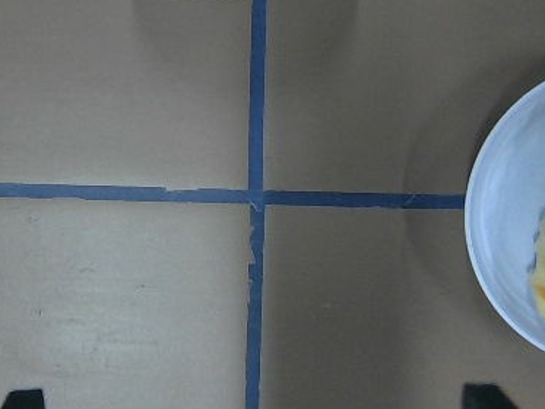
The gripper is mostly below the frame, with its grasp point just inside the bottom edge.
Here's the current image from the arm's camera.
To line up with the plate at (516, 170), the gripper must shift right.
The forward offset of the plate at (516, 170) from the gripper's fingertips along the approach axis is 30.1 centimeters.
